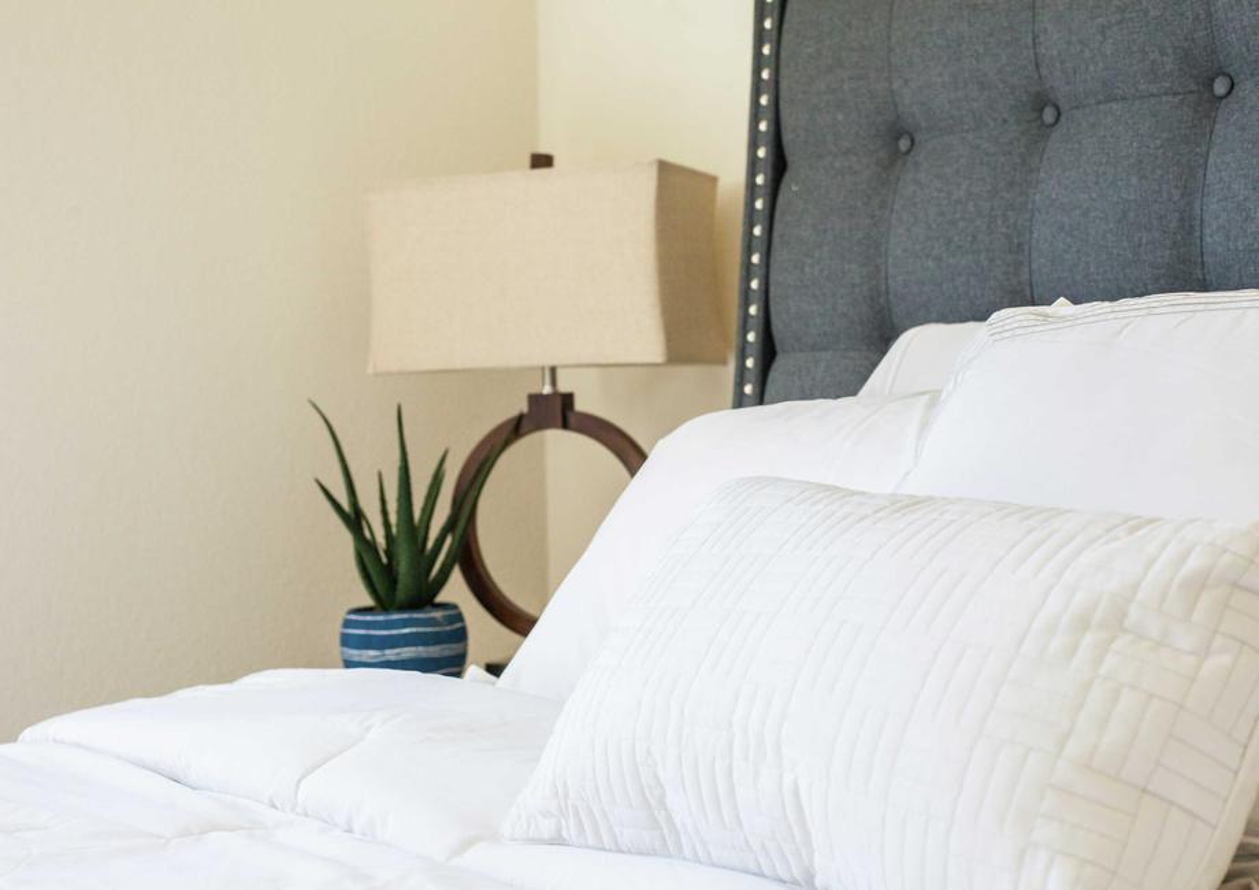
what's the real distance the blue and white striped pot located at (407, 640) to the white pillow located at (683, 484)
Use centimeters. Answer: 55
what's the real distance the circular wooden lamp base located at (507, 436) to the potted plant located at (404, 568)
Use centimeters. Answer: 25
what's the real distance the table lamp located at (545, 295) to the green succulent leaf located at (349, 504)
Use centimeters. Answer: 32
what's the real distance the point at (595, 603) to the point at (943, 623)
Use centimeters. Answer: 57
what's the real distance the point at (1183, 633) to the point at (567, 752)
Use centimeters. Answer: 45
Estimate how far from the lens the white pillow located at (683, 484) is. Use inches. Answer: 86
